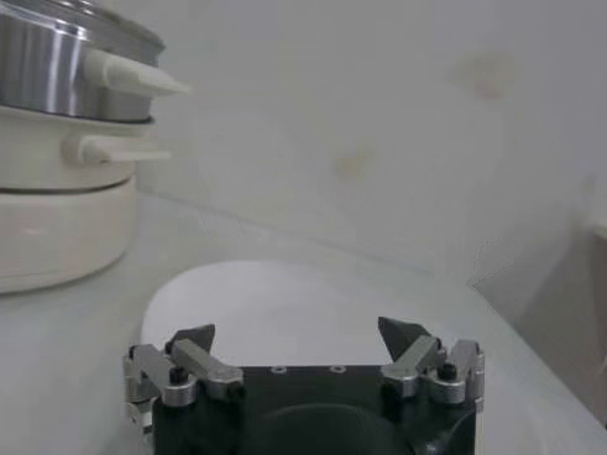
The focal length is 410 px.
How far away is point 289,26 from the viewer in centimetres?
61.8

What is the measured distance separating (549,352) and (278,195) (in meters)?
0.543

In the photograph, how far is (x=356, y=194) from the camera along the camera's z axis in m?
0.668

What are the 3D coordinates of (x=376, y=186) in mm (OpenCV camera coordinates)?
(116, -66, 664)

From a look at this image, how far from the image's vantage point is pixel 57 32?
0.271 m

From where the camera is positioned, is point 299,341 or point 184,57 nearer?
point 299,341

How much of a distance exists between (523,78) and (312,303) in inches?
18.81

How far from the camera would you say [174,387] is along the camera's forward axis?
140mm

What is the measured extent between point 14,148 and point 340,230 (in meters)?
0.491

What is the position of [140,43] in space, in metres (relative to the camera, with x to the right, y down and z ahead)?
(-0.139, -0.156, 0.339)

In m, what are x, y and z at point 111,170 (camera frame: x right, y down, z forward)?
(-0.169, -0.051, 0.350)

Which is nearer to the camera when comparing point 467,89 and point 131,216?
point 131,216

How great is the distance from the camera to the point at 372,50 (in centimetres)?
62.0

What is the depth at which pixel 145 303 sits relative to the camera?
35.9 cm

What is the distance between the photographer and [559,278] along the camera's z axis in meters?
0.693

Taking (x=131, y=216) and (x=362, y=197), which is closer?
(x=131, y=216)

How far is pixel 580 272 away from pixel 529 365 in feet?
1.032

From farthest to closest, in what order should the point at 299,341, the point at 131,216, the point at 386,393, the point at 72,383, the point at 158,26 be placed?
the point at 158,26 → the point at 131,216 → the point at 299,341 → the point at 72,383 → the point at 386,393

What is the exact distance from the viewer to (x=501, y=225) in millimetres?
675

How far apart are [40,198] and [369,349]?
0.309 metres

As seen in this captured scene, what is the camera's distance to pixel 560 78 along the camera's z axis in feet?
2.048

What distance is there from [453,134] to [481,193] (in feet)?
0.347

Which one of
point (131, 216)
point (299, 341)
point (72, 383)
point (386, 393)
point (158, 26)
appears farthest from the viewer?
point (158, 26)
